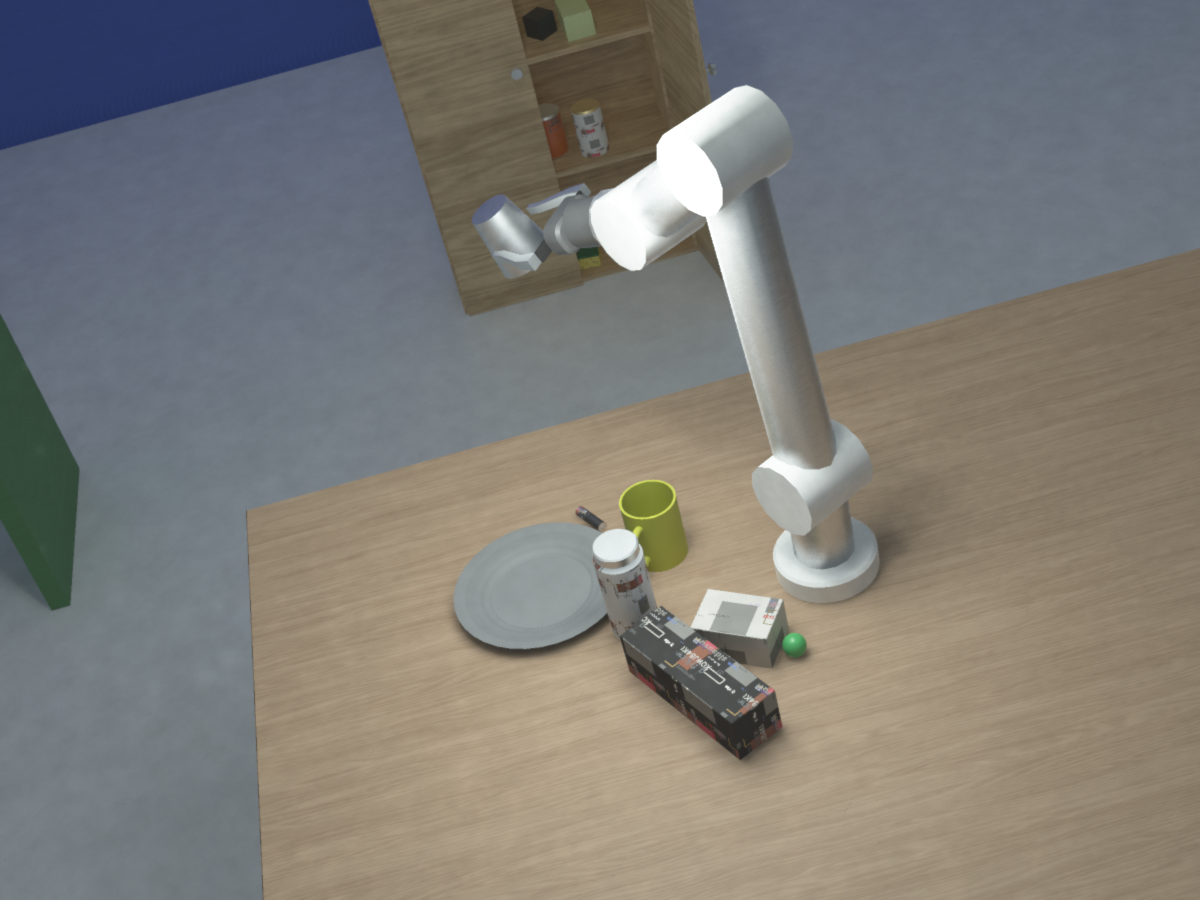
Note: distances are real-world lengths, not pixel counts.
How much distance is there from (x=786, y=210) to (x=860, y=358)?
6.168 ft

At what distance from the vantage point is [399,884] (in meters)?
2.068

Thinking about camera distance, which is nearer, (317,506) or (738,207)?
(738,207)

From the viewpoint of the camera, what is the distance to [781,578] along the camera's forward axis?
89.73 inches

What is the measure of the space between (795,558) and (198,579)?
1.900 meters

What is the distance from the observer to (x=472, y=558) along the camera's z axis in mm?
2426

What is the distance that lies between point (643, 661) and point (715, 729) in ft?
0.417

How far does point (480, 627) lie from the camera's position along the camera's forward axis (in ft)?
7.648

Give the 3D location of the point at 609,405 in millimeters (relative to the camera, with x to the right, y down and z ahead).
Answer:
(21, -96, 4003)

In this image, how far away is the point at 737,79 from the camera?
494.8 cm

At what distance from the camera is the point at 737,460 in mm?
2495

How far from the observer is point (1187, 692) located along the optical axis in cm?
204.8

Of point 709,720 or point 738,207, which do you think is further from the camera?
point 709,720

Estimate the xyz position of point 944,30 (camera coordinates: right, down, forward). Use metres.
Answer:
(0.918, -1.118, 4.923)

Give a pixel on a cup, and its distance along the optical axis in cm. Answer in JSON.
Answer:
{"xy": [507, 231], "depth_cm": 241.8}

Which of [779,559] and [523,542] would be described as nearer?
[779,559]

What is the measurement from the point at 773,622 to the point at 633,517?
0.781 ft

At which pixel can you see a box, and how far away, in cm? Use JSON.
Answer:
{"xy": [743, 626], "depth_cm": 218.8}

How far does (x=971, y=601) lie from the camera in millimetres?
2216
